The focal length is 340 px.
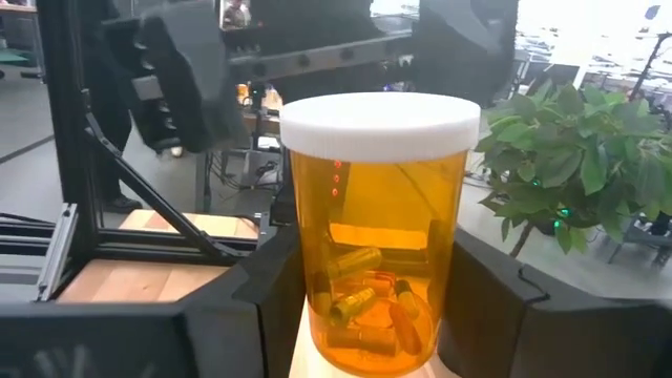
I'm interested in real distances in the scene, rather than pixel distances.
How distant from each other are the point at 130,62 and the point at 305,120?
0.391ft

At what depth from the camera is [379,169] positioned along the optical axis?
0.230 ft

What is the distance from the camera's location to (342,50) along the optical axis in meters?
0.164

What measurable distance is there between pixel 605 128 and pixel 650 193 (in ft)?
0.246

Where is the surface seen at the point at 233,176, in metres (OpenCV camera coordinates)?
(-0.855, -0.090, 2.888)

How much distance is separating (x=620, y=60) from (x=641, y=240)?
5.851 ft

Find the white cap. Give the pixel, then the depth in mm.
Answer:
[379,124], 69 mm

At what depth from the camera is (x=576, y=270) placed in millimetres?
2680

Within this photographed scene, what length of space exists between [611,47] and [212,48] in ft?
14.859

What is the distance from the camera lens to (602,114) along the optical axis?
32.2cm

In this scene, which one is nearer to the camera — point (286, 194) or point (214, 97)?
point (214, 97)

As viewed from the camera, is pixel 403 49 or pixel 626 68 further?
pixel 626 68

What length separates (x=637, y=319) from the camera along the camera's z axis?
0.039 m

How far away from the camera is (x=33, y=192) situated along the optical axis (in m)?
2.220

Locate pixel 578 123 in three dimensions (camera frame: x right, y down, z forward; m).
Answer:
(0.235, -0.062, 0.324)

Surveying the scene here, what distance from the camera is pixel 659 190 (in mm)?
316

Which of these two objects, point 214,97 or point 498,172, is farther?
point 498,172

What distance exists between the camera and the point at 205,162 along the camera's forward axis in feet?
6.985
